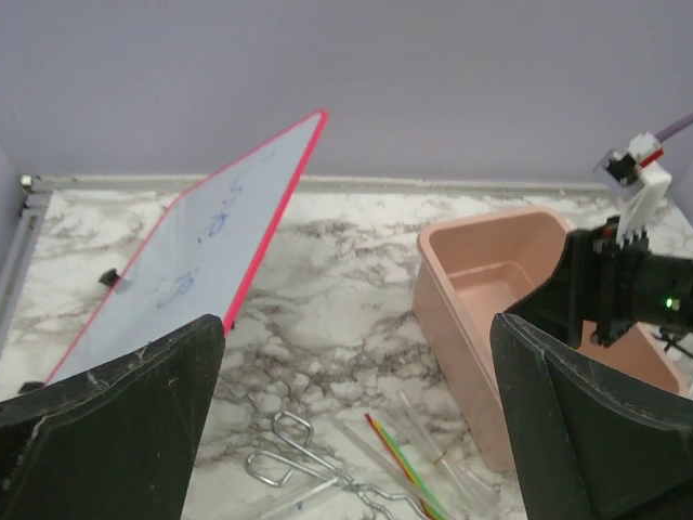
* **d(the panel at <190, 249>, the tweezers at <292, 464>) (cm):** 25
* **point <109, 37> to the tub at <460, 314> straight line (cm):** 52
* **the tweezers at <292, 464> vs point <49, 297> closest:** tweezers at <292, 464>
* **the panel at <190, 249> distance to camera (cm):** 50
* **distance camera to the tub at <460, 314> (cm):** 49
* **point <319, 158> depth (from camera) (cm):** 76
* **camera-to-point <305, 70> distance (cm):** 64
